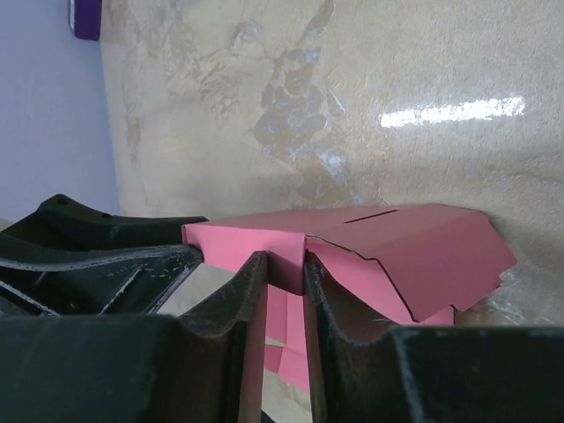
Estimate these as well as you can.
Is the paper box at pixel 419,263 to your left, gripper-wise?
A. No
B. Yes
A
